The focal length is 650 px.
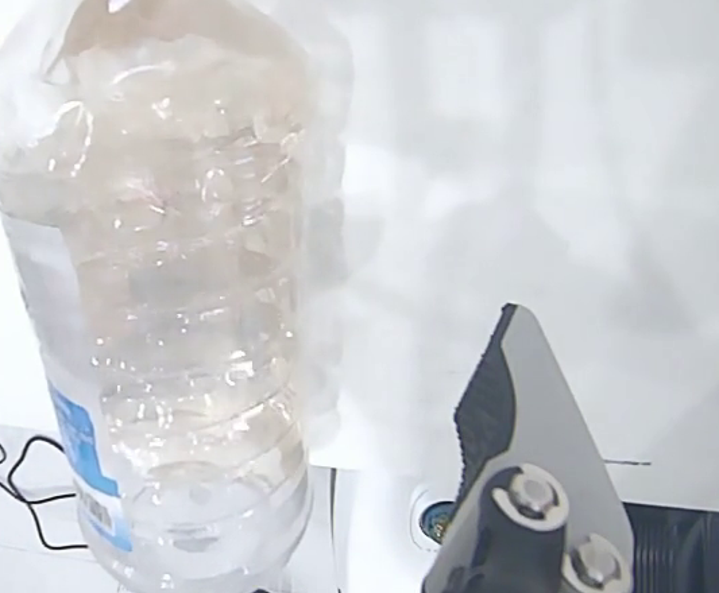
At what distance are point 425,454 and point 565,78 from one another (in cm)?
11.9

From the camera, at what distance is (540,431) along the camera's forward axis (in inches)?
4.14

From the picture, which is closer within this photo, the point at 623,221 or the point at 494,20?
the point at 494,20

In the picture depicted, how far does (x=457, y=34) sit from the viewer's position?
0.493ft

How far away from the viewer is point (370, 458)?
8.62 inches

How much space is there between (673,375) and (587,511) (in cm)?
12.3

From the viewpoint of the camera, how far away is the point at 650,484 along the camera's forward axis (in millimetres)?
230

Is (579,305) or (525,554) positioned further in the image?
(579,305)

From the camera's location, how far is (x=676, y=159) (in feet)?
0.556

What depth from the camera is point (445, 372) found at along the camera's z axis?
0.202 m

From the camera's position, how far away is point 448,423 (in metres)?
0.213

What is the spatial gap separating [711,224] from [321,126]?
0.318ft

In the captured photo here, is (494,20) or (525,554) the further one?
(494,20)

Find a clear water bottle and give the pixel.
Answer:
[159,233]

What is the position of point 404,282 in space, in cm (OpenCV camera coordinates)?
(1.2, -0.4, 18.6)

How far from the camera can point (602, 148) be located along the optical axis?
167 mm

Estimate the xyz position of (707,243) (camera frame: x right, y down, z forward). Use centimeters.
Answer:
(8.3, -1.3, 18.2)

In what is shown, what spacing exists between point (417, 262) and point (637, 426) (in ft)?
0.285
